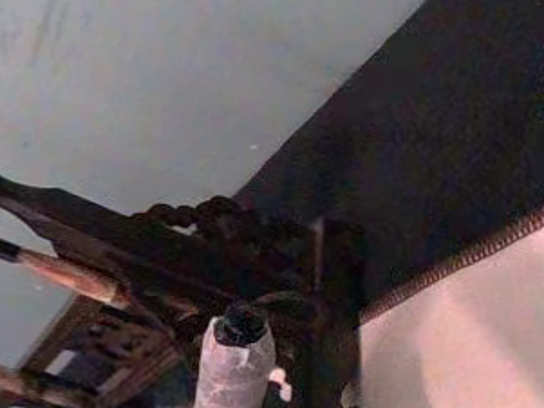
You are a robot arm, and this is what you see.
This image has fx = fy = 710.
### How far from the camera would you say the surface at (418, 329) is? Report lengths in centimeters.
26.0 centimeters.

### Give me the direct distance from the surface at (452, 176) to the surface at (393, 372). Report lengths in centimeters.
7.7 centimeters.

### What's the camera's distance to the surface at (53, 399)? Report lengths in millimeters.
350 millimeters.

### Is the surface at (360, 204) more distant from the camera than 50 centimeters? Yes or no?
No.

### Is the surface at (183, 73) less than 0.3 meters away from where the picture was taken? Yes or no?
No.

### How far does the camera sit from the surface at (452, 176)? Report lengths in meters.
0.280 meters.

